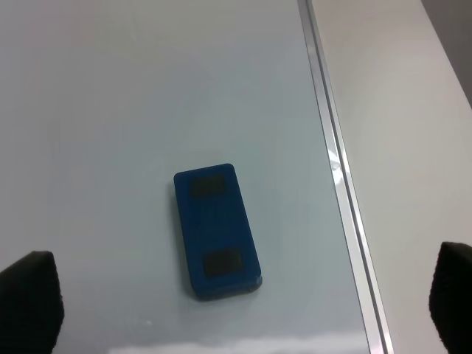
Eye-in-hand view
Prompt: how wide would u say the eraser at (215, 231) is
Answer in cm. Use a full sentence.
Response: Side to side, the width of the eraser at (215, 231) is about 5.4 cm.

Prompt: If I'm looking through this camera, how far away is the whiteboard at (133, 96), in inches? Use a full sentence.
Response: The range from the camera to the whiteboard at (133, 96) is 18.6 in.

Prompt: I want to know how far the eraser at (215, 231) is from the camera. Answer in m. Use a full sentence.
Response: Looking through the camera, the eraser at (215, 231) is about 0.361 m away.

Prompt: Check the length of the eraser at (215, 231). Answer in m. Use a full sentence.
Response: In real life, the eraser at (215, 231) is about 0.114 m long.

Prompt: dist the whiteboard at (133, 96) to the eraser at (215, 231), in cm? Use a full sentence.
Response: The direct distance between the whiteboard at (133, 96) and the eraser at (215, 231) works out to 19.3 cm.

